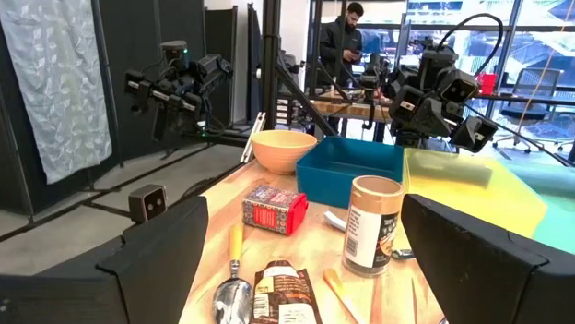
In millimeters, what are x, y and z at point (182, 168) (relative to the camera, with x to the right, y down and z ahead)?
(-1072, 65, 3058)

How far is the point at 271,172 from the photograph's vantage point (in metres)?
0.679

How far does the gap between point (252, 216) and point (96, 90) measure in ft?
8.637

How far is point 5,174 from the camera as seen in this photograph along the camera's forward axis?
1841 millimetres

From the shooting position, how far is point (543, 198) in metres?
0.621

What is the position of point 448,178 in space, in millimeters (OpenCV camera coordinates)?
(364, 37, 680)

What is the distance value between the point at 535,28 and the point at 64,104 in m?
4.826

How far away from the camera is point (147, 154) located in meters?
3.274

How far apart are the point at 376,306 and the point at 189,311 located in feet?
0.640

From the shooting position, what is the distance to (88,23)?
2.326 meters

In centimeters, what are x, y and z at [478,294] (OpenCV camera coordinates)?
(4.9, 3.4, 7.7)

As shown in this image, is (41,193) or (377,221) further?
(41,193)

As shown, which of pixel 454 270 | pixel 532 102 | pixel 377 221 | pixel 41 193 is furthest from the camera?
pixel 532 102

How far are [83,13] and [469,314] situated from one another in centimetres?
296.9

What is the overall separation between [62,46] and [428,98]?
2.508 m

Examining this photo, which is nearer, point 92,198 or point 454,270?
point 454,270

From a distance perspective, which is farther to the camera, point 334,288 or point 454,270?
point 334,288

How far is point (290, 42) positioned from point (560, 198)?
268.3 centimetres

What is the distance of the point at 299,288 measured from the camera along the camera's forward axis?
30.5 centimetres

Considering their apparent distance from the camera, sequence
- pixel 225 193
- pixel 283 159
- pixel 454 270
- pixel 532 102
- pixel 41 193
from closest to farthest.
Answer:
pixel 454 270
pixel 225 193
pixel 283 159
pixel 41 193
pixel 532 102

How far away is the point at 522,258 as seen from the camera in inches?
2.56

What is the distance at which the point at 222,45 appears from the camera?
389.1 centimetres

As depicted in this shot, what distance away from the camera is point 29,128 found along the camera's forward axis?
1861 mm
